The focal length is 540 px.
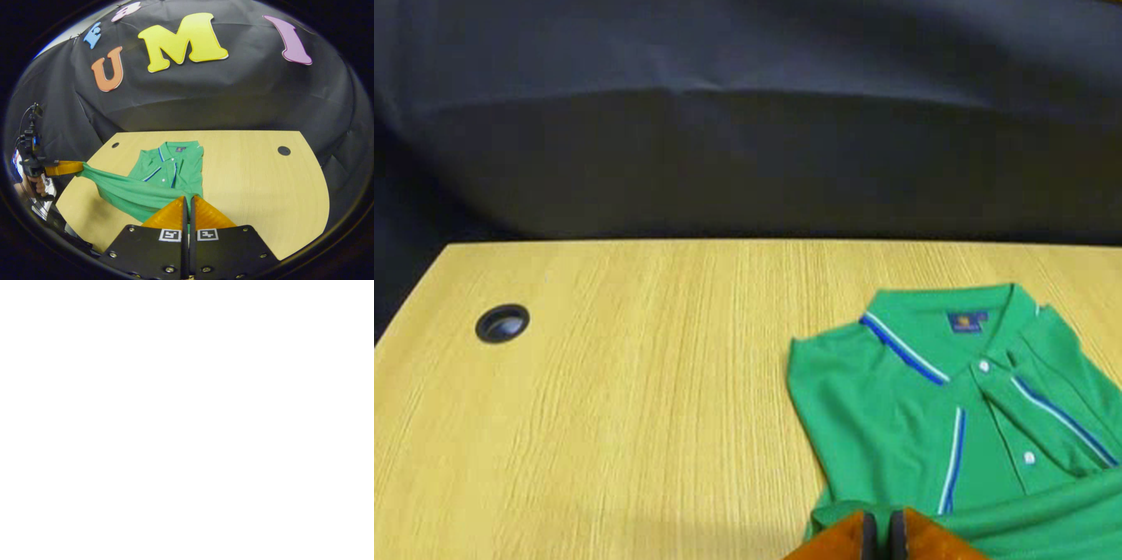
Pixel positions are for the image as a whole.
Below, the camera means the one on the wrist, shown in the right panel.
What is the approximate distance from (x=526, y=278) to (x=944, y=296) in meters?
0.416

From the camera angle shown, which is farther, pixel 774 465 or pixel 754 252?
pixel 754 252

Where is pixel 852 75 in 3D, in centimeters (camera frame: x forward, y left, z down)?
(44.2, -8.4, -21.2)

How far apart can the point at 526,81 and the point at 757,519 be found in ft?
1.509

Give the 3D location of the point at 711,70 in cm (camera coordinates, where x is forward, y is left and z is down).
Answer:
(44.5, 4.3, -21.2)

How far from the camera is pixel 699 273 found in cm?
52.1

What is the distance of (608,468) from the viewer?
12.81 inches

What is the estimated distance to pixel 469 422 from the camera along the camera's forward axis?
0.357 meters

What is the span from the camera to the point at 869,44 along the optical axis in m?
0.421

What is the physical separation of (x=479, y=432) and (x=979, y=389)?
38.8 centimetres

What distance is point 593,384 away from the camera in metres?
0.393

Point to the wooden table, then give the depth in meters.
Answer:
[575,463], 0.328 meters

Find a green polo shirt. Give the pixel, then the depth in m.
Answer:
(990, 432), 0.337 m

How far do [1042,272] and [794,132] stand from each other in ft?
1.024

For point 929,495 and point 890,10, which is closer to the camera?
point 929,495

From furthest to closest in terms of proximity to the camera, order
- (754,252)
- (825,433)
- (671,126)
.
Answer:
(754,252) > (671,126) > (825,433)

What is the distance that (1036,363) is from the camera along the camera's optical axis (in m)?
0.388

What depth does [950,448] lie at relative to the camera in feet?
1.069

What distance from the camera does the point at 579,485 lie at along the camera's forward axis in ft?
1.024
